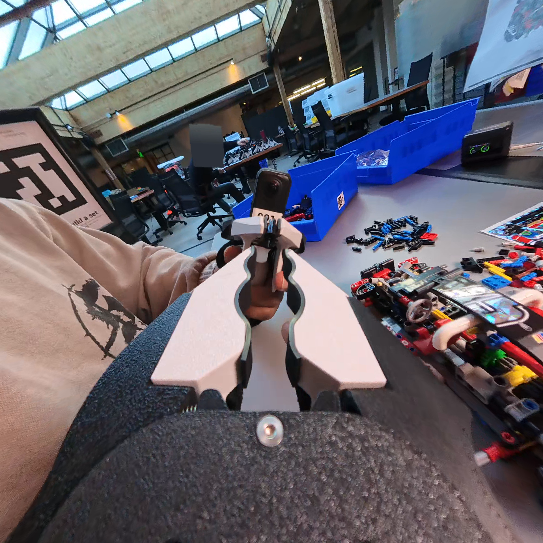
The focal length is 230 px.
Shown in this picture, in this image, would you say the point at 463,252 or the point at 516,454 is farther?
the point at 463,252

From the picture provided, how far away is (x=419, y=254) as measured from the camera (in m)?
0.320

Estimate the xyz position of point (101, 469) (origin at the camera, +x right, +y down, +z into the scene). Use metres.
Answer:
(-0.033, 0.038, 0.044)

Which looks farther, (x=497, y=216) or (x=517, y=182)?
(x=517, y=182)

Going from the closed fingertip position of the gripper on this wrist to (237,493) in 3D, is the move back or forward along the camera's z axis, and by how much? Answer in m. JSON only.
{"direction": "back", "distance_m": 0.111}

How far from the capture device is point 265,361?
0.264m

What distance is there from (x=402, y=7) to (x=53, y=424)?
22.587ft

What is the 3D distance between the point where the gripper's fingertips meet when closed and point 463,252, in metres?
0.283

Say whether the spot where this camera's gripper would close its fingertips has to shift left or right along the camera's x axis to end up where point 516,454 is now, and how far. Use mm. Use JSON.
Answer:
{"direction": "right", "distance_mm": 148}

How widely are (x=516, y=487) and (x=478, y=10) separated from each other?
5.804 m

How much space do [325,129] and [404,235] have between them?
3608 millimetres

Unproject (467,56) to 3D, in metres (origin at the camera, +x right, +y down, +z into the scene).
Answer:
(3.246, -3.561, 3.781)

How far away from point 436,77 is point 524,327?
6315mm

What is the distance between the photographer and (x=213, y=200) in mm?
3163

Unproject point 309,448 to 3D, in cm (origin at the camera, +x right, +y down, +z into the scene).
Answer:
(0.8, 3.6, 4.7)

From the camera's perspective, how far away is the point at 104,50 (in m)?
3.809

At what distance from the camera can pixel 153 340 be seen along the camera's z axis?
75 millimetres

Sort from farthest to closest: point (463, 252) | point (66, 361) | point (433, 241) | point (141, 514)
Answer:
point (433, 241)
point (463, 252)
point (66, 361)
point (141, 514)

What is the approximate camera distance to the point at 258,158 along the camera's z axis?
2.784 meters

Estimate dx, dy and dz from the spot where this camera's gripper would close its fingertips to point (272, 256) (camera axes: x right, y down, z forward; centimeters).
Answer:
(0.1, 0.0, 7.1)

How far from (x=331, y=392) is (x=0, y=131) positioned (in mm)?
789

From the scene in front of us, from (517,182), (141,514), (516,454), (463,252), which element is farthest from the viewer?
(517,182)

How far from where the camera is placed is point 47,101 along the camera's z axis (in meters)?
4.037

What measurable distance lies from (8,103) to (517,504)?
651.3cm

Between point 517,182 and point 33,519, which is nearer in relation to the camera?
point 33,519

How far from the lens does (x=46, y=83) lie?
382.6 centimetres

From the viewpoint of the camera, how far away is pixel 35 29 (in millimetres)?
3866
